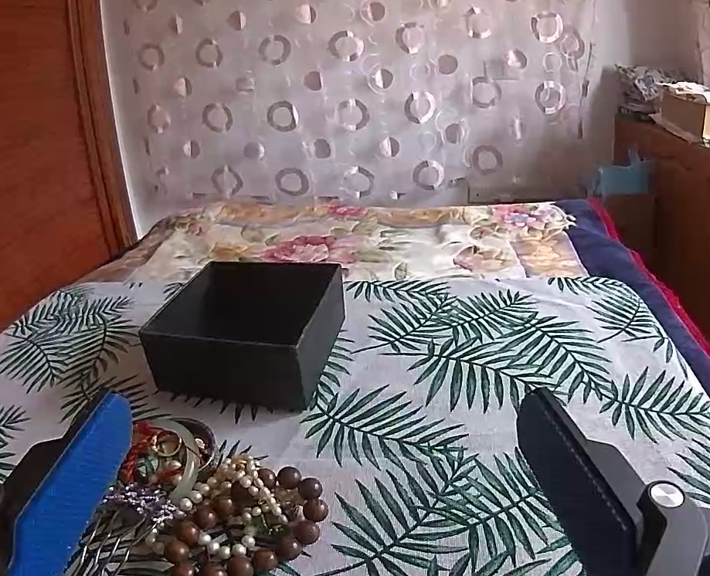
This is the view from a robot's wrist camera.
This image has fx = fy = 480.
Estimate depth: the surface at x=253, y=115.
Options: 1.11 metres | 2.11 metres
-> 2.11 metres
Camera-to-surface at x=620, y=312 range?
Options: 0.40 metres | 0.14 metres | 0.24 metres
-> 0.40 metres
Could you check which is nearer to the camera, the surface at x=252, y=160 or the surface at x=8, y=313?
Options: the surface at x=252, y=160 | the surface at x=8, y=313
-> the surface at x=8, y=313
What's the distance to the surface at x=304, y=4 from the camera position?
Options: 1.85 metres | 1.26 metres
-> 1.85 metres
